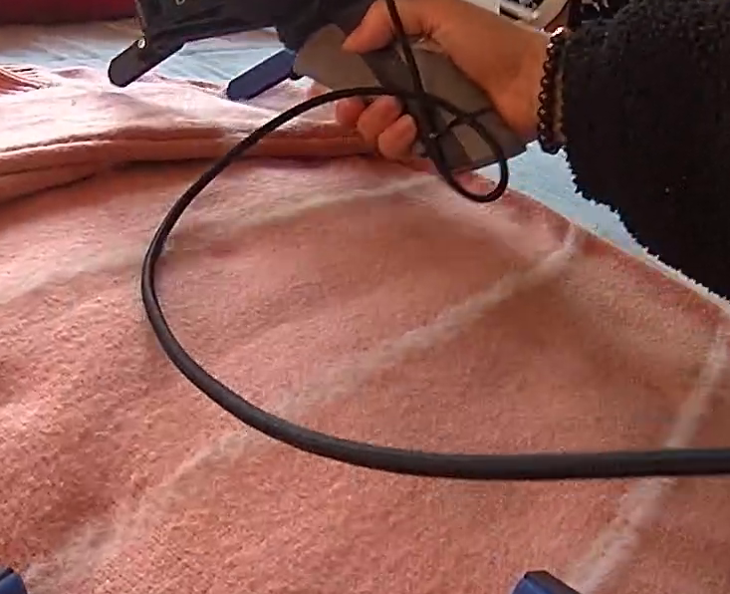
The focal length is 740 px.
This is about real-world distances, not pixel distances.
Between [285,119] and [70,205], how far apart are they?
0.467 feet

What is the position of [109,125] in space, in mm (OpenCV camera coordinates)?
(-114, -81, 318)

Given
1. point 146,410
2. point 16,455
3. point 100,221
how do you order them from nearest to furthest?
point 16,455 → point 146,410 → point 100,221

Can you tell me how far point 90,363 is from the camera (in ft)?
0.62

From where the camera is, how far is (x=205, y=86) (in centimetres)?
45.3

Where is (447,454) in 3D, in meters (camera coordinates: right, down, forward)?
(0.022, 0.041, 0.191)

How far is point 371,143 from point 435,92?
1.93 inches

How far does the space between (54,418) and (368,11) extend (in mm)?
280

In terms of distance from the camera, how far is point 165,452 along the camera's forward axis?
171 mm

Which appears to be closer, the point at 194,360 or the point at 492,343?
the point at 194,360

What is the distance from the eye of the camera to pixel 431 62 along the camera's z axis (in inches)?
14.62

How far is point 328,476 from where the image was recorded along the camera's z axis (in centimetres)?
17.7

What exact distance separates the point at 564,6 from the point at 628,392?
1.06m

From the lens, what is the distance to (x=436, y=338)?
9.83 inches

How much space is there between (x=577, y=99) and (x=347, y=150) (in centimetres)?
13.2

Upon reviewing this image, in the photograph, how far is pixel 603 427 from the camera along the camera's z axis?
0.766ft

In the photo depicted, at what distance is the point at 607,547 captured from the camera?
0.18 m

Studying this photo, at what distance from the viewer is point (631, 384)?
0.885 feet

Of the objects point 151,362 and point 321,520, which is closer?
point 321,520

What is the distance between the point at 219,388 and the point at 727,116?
224 millimetres

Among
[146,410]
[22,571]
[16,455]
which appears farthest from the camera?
[146,410]

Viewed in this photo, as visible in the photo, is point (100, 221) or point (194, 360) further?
point (100, 221)

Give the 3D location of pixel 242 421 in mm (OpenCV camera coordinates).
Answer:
(-31, 32, 187)
